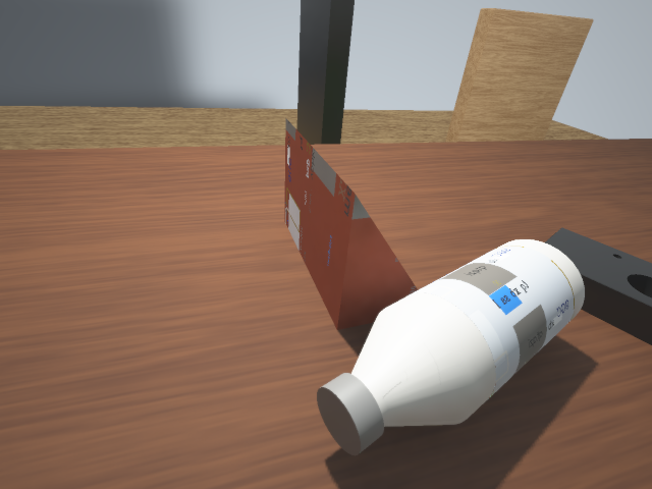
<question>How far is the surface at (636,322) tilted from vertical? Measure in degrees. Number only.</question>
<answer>0</answer>
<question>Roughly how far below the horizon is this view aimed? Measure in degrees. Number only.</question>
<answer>33</answer>
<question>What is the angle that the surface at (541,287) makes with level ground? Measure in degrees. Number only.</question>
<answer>31</answer>
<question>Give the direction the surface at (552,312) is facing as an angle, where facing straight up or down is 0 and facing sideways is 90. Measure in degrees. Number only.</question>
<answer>57</answer>
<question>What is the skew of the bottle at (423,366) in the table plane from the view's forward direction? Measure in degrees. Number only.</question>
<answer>50</answer>
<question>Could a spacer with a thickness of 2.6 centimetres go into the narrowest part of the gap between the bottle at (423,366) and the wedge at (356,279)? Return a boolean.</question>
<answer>False</answer>
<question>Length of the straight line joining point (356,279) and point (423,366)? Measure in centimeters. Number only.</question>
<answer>7.4</answer>
